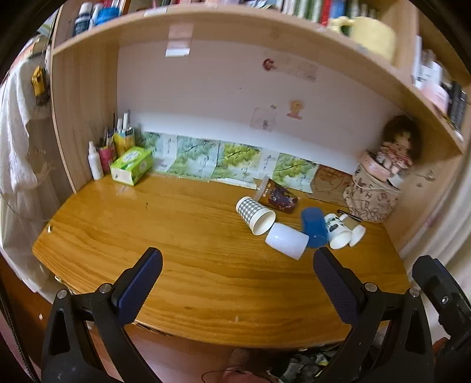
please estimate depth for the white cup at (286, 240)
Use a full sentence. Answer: Looking through the camera, the white cup at (286, 240) is about 38 cm away.
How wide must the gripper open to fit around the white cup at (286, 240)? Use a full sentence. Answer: A grasp on the white cup at (286, 240) requires a jaw opening of about 6 cm.
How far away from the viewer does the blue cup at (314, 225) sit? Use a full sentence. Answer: In this image, the depth of the blue cup at (314, 225) is roughly 42 cm.
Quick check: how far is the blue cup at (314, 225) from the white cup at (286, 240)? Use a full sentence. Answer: The segment joining the blue cup at (314, 225) and the white cup at (286, 240) has a length of 10 cm.
